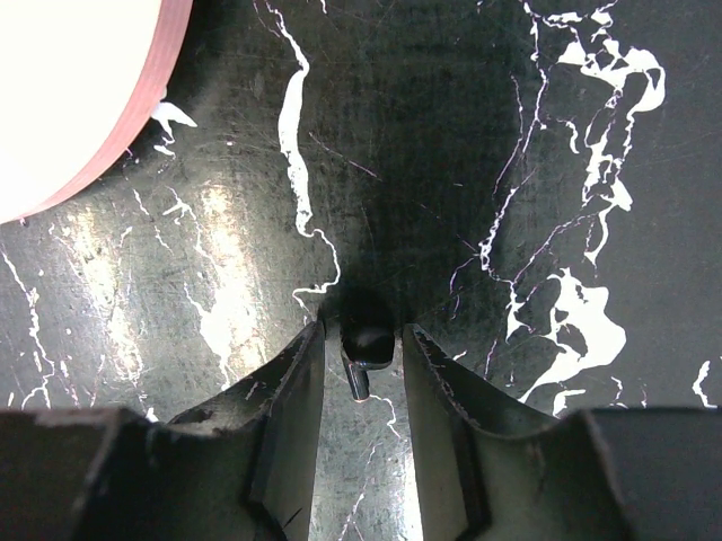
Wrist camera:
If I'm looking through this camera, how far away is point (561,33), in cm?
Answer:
11.7 centimetres.
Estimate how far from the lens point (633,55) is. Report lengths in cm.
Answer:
11.8 centimetres.
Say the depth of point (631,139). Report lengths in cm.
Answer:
12.5 centimetres.
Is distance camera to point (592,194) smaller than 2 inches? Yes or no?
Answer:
No.
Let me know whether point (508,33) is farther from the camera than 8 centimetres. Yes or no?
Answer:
Yes.
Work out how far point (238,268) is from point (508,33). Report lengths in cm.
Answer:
10.6 centimetres.
